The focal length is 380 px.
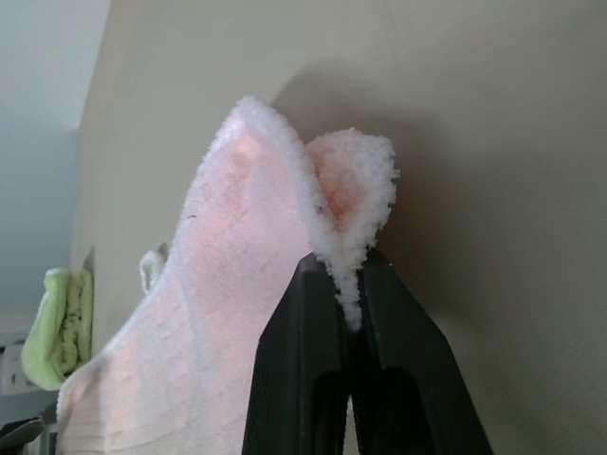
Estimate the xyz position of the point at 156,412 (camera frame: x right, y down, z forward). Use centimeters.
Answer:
(-7.6, 10.0, 19.9)

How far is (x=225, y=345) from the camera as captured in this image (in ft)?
0.426

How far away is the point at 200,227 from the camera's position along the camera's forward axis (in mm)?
149

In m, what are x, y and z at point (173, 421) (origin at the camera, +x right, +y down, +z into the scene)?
(-0.059, 0.092, 0.175)

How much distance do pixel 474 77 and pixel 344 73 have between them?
0.152 feet

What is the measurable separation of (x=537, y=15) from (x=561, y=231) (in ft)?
0.154

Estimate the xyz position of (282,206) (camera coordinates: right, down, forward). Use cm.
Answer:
(-0.5, -0.6, 11.1)

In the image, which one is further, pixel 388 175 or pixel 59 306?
pixel 59 306

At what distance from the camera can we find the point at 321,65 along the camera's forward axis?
0.439ft

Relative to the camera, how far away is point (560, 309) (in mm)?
74

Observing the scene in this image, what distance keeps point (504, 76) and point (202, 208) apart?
109mm

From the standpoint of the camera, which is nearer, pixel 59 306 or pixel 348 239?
pixel 348 239

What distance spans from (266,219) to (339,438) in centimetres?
6.8

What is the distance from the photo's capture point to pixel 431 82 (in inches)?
3.83

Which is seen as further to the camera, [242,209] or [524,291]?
[242,209]

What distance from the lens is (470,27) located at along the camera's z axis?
0.091m

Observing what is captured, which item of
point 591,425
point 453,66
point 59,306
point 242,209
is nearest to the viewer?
point 591,425

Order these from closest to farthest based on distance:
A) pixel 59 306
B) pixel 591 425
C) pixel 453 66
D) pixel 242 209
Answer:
pixel 591 425, pixel 453 66, pixel 242 209, pixel 59 306

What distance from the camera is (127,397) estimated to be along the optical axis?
244 millimetres

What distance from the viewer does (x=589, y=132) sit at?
0.073 meters

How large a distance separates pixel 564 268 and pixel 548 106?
3.4 centimetres

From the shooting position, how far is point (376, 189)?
0.276ft

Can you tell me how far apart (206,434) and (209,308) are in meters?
0.045
